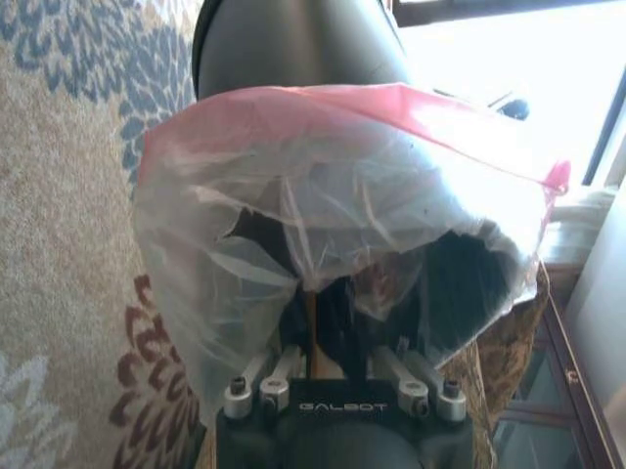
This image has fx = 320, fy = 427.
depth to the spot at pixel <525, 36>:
229 cm.
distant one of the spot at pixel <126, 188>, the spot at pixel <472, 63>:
The spot at pixel <472, 63>.
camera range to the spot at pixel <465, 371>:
60 cm.
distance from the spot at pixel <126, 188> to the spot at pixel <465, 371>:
67 cm.
